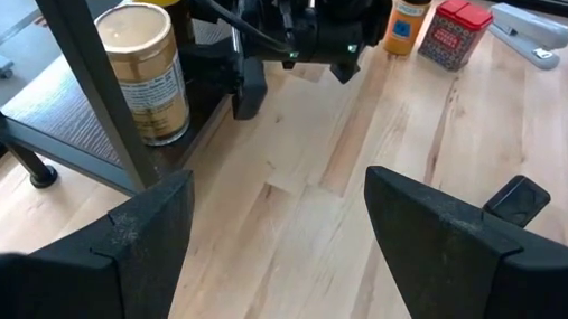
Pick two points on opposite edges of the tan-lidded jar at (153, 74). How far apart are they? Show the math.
True size ~ 11.9 cm
Edges: (125, 4), (178, 136)
Apparent size = sqrt((178 - 125)**2 + (136 - 4)**2) = 142 px
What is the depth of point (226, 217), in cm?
40.2
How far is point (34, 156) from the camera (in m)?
0.39
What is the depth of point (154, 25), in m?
0.27
